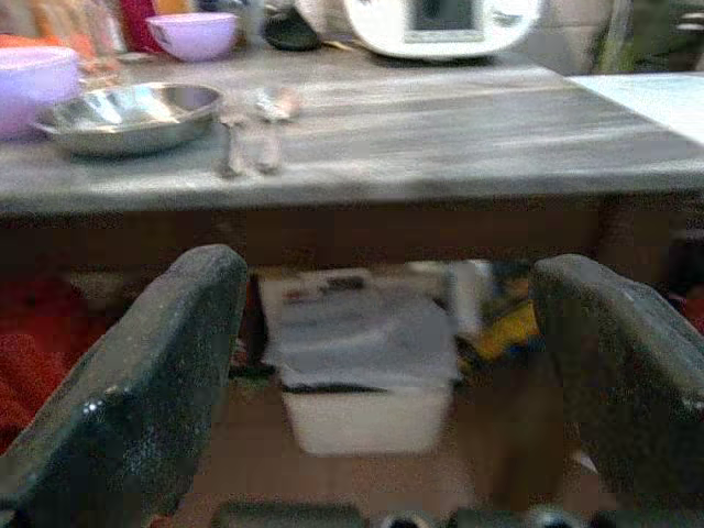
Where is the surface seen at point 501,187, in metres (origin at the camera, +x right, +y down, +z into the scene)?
(0.110, -0.054, 0.329)

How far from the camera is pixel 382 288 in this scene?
93.8cm

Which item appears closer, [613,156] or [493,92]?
[613,156]

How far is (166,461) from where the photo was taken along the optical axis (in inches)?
2.62

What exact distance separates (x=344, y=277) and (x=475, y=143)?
22.82 inches

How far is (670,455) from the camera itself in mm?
62

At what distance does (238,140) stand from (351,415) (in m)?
0.624

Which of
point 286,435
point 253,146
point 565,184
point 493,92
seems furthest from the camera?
point 286,435

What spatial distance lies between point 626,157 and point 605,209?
0.134 feet

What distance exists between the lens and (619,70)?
2.672ft

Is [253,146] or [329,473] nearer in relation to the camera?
[253,146]

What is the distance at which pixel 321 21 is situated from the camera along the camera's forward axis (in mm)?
850

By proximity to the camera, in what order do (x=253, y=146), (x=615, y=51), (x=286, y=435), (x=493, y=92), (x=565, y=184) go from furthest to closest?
(x=286, y=435) → (x=615, y=51) → (x=493, y=92) → (x=253, y=146) → (x=565, y=184)

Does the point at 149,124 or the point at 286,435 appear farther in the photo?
the point at 286,435

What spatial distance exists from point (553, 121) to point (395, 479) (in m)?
0.735

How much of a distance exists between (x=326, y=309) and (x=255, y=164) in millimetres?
569

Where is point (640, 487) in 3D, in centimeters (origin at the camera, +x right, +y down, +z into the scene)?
(4.3, 3.4, 6.7)

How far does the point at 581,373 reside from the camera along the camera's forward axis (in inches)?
3.24

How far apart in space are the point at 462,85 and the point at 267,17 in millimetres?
484

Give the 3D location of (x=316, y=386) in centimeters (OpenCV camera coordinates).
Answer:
(-6.4, 22.8, 81.4)

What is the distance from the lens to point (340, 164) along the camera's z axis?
350 mm

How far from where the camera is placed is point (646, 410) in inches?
2.57

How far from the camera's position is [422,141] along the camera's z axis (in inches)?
15.28
